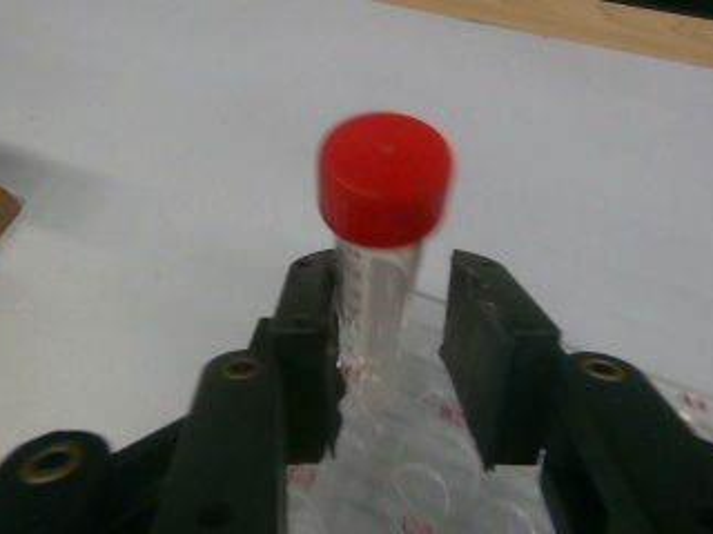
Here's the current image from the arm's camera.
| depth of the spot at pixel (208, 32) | 12 in |
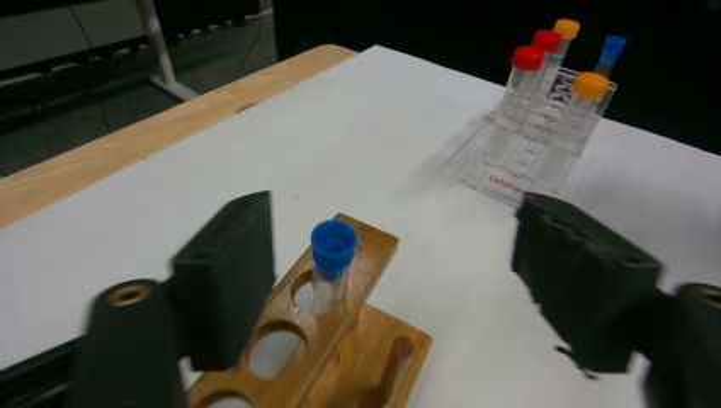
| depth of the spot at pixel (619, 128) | 18 in |
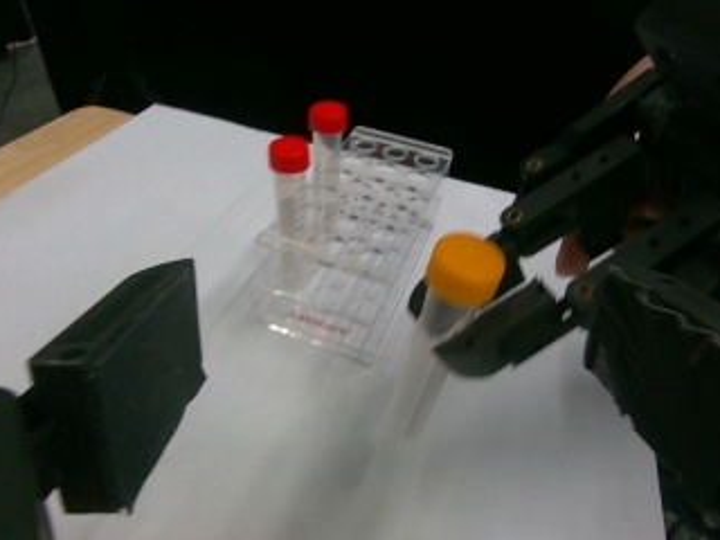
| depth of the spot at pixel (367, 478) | 10 in |
